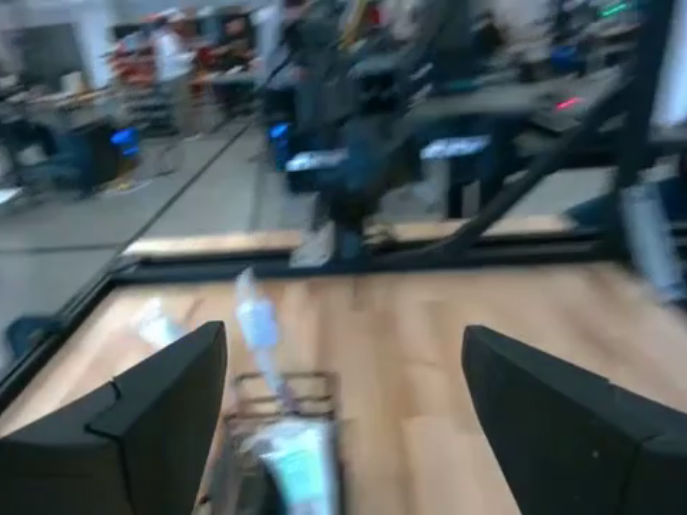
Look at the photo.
### Where along the depth axis is the surface at (391, 461), counting from the camera?
The scene depth at the surface at (391, 461) is 39.6 cm.

### So how far away from us is the surface at (172, 346) in this picture?
The distance between the lens and the surface at (172, 346) is 8.8 cm.

### Need the closer of the surface at (450, 384) and the surface at (617, 186) to the camera.
Of the surface at (617, 186) and the surface at (450, 384), the one nearer the lens is the surface at (450, 384).

### How far does the surface at (507, 356) lie from the point of view of this shot?
Seen from the camera, the surface at (507, 356) lies at a depth of 9.0 cm.

### distance from camera to the surface at (653, 339)?
From the lens, the surface at (653, 339) is about 51.6 cm away.

### What depth would a depth sensor at the camera report for the surface at (660, 344)?
Relative to the camera, the surface at (660, 344) sits at a depth of 50.7 cm.

